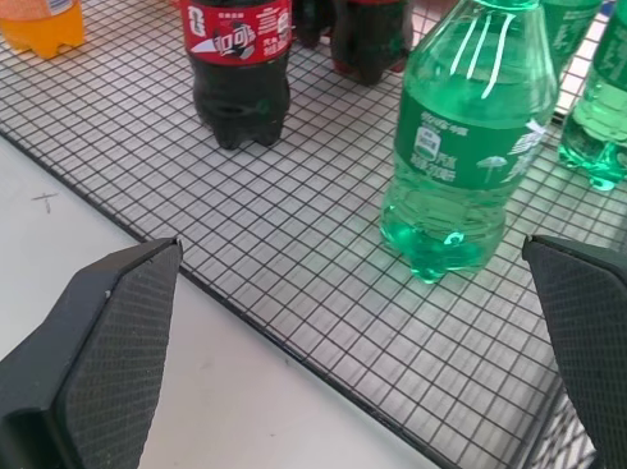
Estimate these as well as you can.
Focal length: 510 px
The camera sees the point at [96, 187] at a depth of twelve inches.
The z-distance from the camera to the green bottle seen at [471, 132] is eight inches.
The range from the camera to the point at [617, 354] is three inches.
